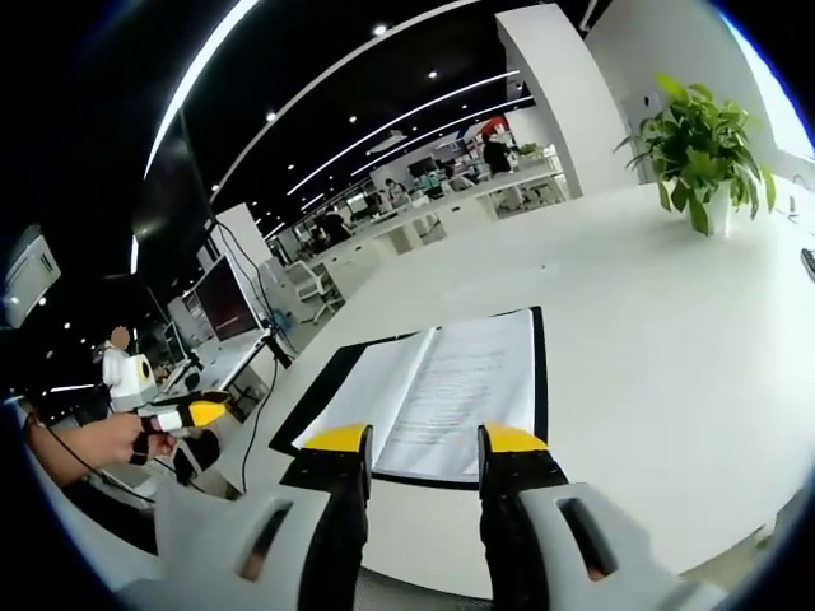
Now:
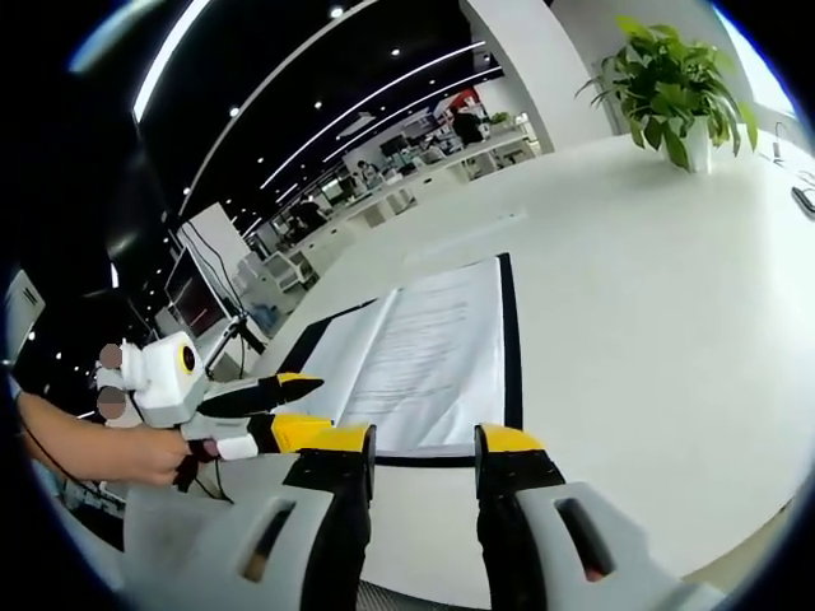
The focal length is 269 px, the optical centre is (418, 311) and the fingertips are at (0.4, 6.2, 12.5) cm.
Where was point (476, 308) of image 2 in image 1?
[512, 358]
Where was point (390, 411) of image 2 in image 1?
[435, 442]
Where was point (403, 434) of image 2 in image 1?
[449, 463]
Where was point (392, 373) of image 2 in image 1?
[436, 409]
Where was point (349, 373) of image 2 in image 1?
[392, 404]
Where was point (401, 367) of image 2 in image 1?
[444, 404]
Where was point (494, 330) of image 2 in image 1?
[527, 379]
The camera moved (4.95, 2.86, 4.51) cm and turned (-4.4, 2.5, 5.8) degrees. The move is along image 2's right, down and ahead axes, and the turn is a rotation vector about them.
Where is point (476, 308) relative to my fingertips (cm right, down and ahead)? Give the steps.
Match in image 1: (512, 358)
Lens distortion: too large to triangulate
Estimated depth ≈ 32.2 cm
Right of the camera ≈ 7.1 cm
Down from the camera ≈ -0.3 cm
Offset = (right, down, depth) − fingertips = (7.1, -0.3, 32.2) − (0.4, 6.2, 12.5) = (6.7, -6.5, 19.7) cm
Between the fingers? no
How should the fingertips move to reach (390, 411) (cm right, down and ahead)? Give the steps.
Match in image 1: (435, 442)
Lens distortion: too large to triangulate
Estimated depth ≈ 25.5 cm
Right of the camera ≈ -2.8 cm
Down from the camera ≈ 10.1 cm
Offset = (right, down, depth) − fingertips = (-2.8, 10.1, 25.5) − (0.4, 6.2, 12.5) = (-3.2, 3.9, 13.0) cm
Between the fingers? no
